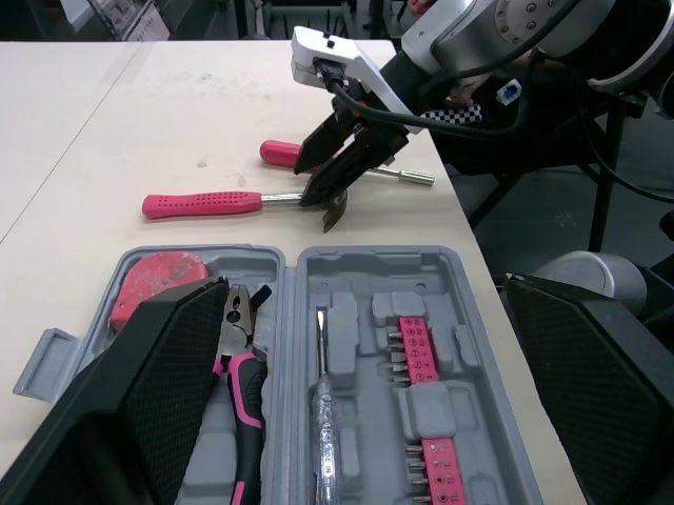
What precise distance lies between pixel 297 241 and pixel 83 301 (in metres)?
0.15

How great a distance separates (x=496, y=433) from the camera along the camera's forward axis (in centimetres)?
21.6

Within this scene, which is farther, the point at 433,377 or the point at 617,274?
the point at 617,274

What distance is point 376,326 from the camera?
0.26 m

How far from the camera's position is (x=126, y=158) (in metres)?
0.41

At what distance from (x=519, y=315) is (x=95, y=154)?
44.7 cm

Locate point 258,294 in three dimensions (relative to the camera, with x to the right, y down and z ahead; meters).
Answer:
(-0.050, 0.026, 0.267)

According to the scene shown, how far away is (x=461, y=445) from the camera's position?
21.6 centimetres

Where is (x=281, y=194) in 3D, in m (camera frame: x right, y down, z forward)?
(-0.048, -0.052, 0.367)

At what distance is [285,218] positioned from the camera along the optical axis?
1.134 feet

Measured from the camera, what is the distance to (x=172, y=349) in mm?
69

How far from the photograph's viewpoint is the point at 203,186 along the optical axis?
14.87 inches

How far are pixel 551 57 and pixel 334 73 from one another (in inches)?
6.11

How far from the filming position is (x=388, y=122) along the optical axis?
27.7 centimetres

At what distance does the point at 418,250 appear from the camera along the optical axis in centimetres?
29.8

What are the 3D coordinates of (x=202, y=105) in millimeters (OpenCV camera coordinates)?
(-158, -176, 492)

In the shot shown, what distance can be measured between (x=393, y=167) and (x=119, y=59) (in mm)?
467

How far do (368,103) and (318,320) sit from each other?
15.7cm

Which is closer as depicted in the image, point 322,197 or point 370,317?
point 370,317

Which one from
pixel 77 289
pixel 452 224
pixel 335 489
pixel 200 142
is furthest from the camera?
pixel 200 142

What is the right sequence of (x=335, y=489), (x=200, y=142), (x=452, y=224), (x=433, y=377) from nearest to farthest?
(x=335, y=489) < (x=433, y=377) < (x=452, y=224) < (x=200, y=142)

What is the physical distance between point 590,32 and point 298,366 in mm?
277

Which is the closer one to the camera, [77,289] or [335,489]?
[335,489]
